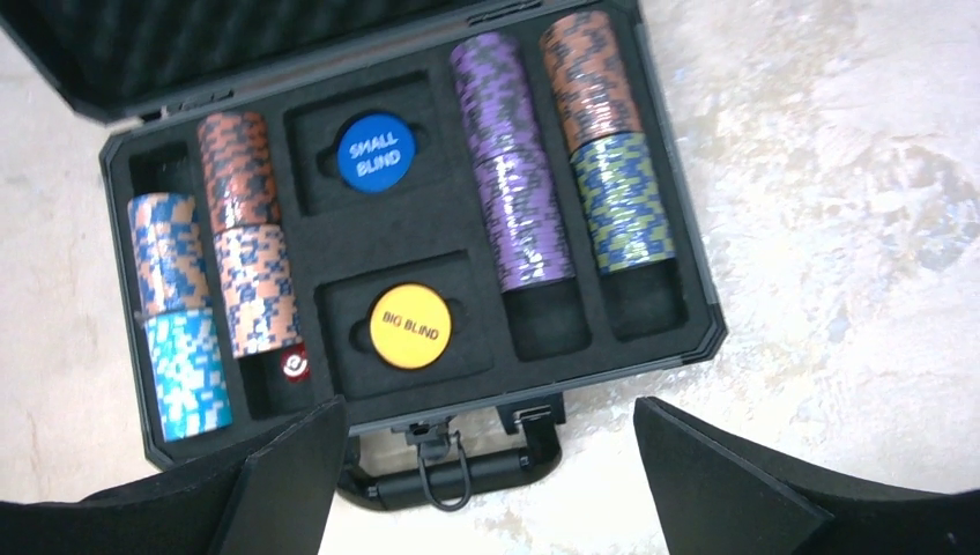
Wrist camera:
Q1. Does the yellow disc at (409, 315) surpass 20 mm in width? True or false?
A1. True.

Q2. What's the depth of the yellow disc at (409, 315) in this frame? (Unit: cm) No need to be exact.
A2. Roughly 29 cm.

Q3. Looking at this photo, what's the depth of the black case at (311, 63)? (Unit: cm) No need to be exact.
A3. Roughly 29 cm.

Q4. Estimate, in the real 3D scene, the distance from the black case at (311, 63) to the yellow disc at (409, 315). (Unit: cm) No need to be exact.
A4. Roughly 16 cm.

